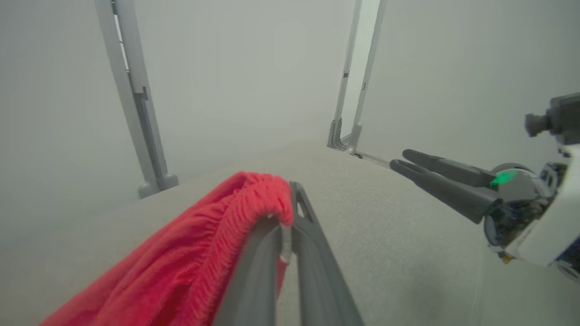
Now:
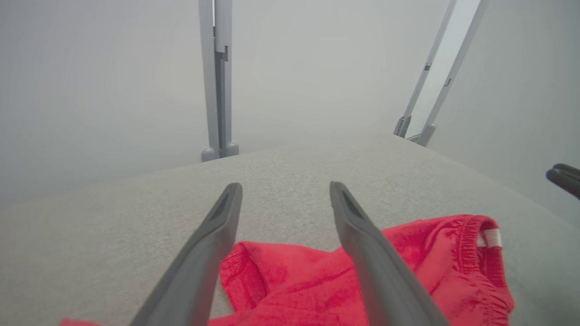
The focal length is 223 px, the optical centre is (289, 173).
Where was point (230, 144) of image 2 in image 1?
[167, 175]
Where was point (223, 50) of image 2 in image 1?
[141, 90]
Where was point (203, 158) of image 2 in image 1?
[140, 194]
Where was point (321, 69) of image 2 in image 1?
[245, 91]
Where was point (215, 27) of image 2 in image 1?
[128, 71]
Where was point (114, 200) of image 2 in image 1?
[44, 258]
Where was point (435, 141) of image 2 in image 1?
[363, 138]
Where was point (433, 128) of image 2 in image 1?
[360, 127]
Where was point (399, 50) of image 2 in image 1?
[316, 64]
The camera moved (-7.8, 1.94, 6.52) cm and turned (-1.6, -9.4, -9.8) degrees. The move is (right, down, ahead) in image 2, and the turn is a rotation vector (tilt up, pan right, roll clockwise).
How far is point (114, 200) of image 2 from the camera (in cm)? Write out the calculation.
Same point in image 1: (44, 258)
Lens distortion: too large to triangulate
Estimated depth ≈ 25.9 cm
